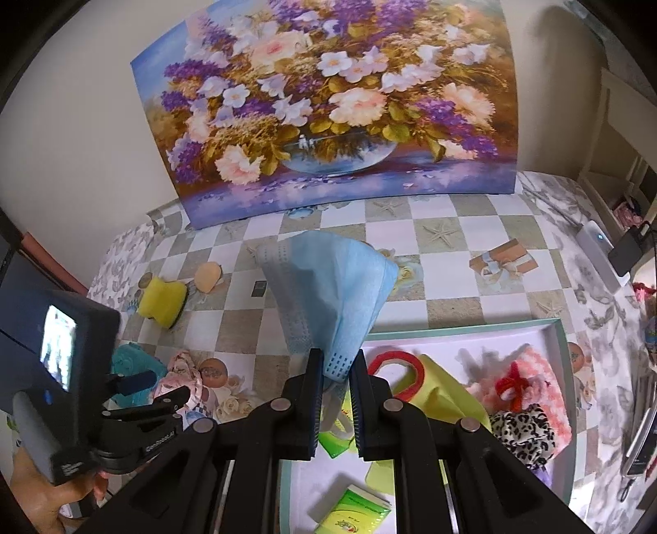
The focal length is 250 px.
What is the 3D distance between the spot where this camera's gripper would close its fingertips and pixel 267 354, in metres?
0.177

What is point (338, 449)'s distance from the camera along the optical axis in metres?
0.192

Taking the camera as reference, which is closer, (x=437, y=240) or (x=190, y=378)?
(x=190, y=378)

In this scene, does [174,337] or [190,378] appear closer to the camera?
[190,378]

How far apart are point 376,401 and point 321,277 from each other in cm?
6.0

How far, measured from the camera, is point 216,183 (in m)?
0.371

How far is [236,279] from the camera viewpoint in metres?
0.352

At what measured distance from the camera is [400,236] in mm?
320

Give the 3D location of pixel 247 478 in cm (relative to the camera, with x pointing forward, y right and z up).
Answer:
(4.7, -2.1, -4.6)

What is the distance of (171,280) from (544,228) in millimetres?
629

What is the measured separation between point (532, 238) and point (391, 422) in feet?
1.128

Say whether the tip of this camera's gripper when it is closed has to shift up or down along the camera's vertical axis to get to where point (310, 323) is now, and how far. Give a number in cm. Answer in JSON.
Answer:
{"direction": "up", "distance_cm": 2.1}

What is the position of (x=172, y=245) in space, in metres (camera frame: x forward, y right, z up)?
(0.450, -0.339, 0.092)

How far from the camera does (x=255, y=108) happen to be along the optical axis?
0.918ft

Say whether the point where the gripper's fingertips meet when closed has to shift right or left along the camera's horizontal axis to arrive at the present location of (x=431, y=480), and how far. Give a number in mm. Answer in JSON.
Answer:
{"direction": "right", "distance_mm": 23}

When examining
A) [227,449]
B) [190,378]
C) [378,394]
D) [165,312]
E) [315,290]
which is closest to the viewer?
[227,449]

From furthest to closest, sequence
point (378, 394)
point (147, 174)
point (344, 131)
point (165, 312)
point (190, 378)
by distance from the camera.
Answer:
point (147, 174)
point (165, 312)
point (344, 131)
point (190, 378)
point (378, 394)

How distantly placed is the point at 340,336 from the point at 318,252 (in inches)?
1.65

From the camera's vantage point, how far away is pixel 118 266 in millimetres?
495

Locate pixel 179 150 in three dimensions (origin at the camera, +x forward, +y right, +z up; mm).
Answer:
(326, -265, 239)

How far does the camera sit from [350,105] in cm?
27.1

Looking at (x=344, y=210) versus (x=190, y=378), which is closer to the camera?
(x=190, y=378)

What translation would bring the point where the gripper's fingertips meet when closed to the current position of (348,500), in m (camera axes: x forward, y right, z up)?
(0.036, 0.012, -0.150)

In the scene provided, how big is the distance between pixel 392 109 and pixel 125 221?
2.557ft

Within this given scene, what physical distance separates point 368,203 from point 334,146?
10.1cm

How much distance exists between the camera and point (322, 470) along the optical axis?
0.203 m

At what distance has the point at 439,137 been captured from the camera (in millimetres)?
282
